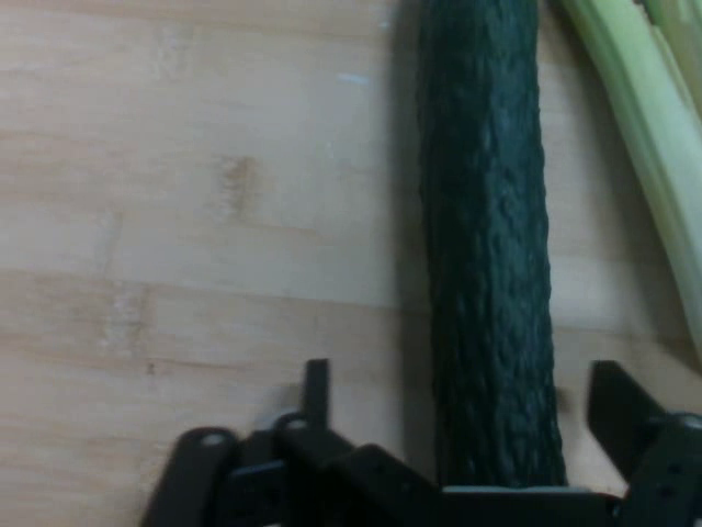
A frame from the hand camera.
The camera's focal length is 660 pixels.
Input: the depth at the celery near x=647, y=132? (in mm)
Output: 214 mm.
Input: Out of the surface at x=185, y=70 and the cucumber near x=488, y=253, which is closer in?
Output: The cucumber near x=488, y=253.
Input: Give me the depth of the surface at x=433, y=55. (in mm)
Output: 212 mm.
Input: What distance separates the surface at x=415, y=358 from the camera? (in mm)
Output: 213 mm.
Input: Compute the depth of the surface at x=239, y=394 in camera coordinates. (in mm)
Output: 207 mm.
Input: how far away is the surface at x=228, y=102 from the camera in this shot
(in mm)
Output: 235 mm.
